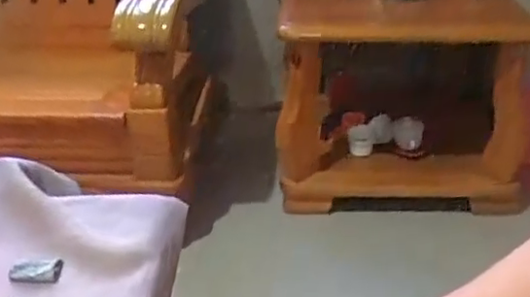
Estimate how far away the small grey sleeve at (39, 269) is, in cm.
56.8
